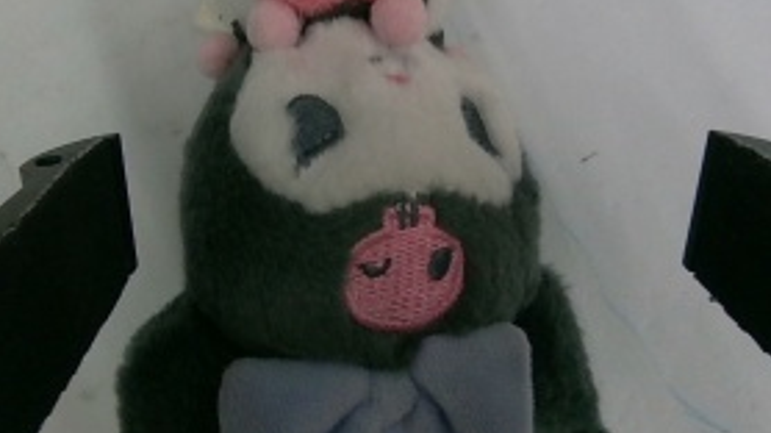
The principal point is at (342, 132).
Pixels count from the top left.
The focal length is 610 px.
**In the camera's frame, with x right, y up, z backward, what is the (x, y, z) position of the lilac bow in cm?**
(-0.4, -4.0, -8.4)

**Please state where the plush toy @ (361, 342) is relative to the camera as three numbers (x, y, z) in cm, using axes x right, y up, z backward.**
(0.3, -3.0, -8.5)

**Where is the pink embroidered skull located with respect to the camera? Answer as x, y, z in cm, with axes x right, y up, z backward.**
(0.8, -2.2, -8.4)

